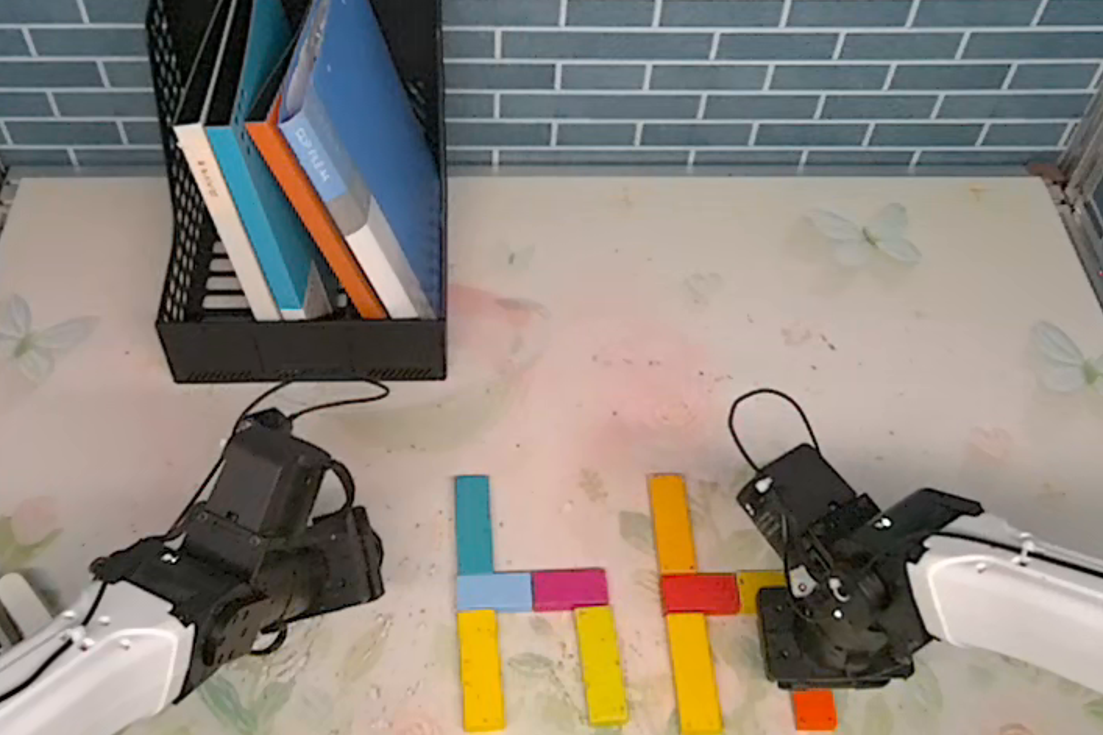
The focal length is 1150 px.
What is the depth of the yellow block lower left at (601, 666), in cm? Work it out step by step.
Physical span ≈ 9.4 cm
Edges: (594, 604), (608, 728)
Span in the image = √((608 − 594)² + (728 − 604)²) = 125 px
Distance = focal length × physical span / span in the image = 1150 × 9.4 / 125 = 86.5 cm
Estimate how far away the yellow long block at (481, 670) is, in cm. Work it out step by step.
Physical span ≈ 9.1 cm
Edges: (481, 609), (481, 732)
Span in the image = 732 − 609 = 123 px
Distance = focal length × physical span / span in the image = 1150 × 9.1 / 123 = 85.1 cm
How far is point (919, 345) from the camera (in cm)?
110.9
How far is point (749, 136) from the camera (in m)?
1.254
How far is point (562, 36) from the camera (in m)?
1.137
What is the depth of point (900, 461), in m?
1.020
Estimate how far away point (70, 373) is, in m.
1.077
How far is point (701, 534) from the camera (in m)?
0.968
